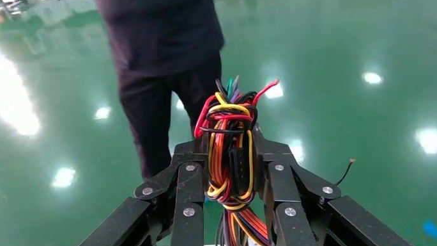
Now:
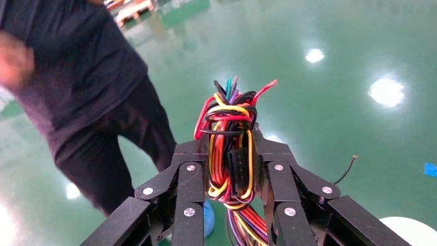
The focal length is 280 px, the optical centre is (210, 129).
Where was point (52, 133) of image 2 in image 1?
[125, 71]
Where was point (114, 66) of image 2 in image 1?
[194, 33]
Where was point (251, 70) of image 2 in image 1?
[305, 69]
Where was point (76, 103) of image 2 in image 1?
[153, 53]
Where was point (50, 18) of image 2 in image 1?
out of view
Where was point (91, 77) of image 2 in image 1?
[172, 36]
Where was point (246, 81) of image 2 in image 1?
[296, 77]
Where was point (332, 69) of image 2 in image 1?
[384, 98]
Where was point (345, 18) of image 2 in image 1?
[420, 52]
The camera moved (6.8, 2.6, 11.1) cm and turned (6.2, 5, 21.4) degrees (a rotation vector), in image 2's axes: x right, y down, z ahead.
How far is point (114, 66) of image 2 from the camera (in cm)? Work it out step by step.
In image 1: (194, 33)
Lens distortion: small
Without the rotation = (194, 33) rotated by (-6.2, -5, -21.4) degrees = (143, 81)
Parallax in x = 143 - 114 = 29 px
Pixels from centre = 143 - 210 = -67 px
Depth = (focal length * move right - pixels from centre * move ahead) / parallax = (280 * 6.8 - (-67) * 11.1) / 29 = (1904 - (-743.7)) / 29 = 2647.7 / 29 = 91.3 cm
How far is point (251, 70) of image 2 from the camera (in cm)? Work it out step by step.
In image 1: (305, 69)
Lens distortion: small
Without the rotation = (305, 69) rotated by (-6.2, -5, -21.4) degrees = (256, 76)
Parallax in y = 76 - 70 = 6 px, too small to triangulate
Depth by eye ~ 273.8 cm
